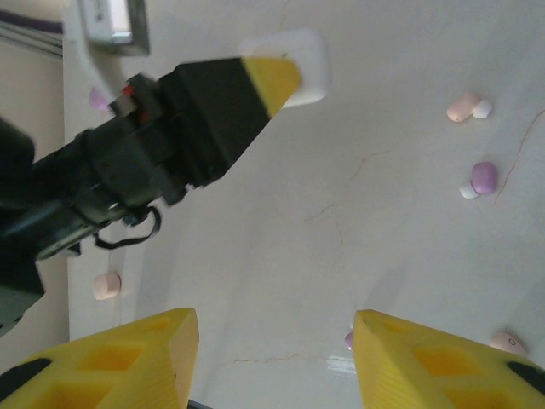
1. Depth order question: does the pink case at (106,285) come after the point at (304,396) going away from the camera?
yes
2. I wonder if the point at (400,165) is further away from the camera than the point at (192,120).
yes
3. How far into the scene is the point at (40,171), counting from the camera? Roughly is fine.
The point at (40,171) has a depth from the camera of 185mm.
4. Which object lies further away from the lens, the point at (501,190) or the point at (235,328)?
Of the point at (501,190) and the point at (235,328), the more distant from the viewpoint is the point at (235,328).
